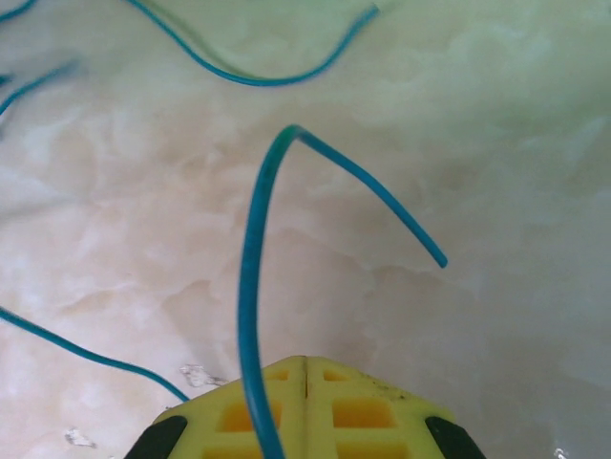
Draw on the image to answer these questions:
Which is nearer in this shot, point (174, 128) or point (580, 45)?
point (580, 45)

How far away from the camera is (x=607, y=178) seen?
97 millimetres

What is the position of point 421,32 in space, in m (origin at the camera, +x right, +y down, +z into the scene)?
(0.034, -0.059, 0.109)

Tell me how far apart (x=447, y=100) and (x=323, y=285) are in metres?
0.064

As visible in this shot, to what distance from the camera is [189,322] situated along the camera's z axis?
0.397 ft

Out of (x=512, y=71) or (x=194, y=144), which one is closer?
(x=512, y=71)

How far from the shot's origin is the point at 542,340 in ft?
0.323

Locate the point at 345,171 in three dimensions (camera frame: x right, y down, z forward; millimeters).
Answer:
(12, -18, 112)

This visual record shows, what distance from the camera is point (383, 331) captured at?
10.8cm

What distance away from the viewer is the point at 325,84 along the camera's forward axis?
115mm

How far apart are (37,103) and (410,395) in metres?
0.158

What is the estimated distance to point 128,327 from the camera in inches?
4.96

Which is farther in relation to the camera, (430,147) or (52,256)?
(52,256)

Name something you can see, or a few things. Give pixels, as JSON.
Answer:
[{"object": "blue cable", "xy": [250, 258]}]

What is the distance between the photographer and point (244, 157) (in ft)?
0.391

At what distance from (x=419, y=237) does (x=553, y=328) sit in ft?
0.137

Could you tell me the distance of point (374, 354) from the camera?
10.8cm

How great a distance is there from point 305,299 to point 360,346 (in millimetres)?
21
